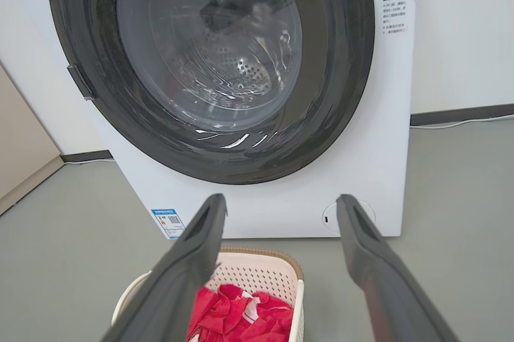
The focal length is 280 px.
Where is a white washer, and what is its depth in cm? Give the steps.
Position in the image: (278, 133)
Edge pixels: (84, 95), (409, 95)
Size in the image = 409 - 84 = 325 px
Real size ≈ 57.4 cm
Depth = focal length · real size / size in the image = 280 · 57.4 / 325 = 49.5 cm
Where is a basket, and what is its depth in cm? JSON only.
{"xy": [258, 269], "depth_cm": 54.3}
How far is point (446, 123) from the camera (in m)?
0.963
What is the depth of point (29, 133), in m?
1.307
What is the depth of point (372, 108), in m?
0.459
